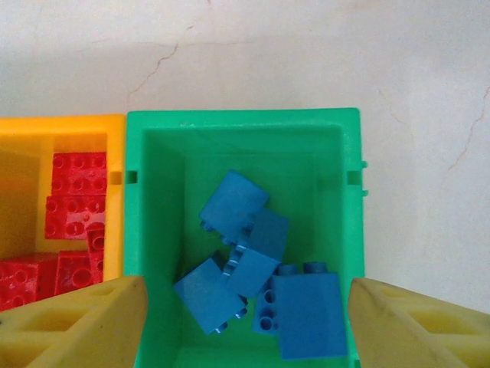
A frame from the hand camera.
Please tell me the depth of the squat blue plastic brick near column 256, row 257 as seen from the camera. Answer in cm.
15.7 centimetres.

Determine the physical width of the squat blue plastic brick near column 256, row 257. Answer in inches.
0.9 inches.

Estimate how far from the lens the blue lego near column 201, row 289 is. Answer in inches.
7.5 inches.

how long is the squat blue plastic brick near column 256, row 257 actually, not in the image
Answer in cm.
5.1 centimetres.

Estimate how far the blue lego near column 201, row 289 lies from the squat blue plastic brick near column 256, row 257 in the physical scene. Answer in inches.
2.2 inches.

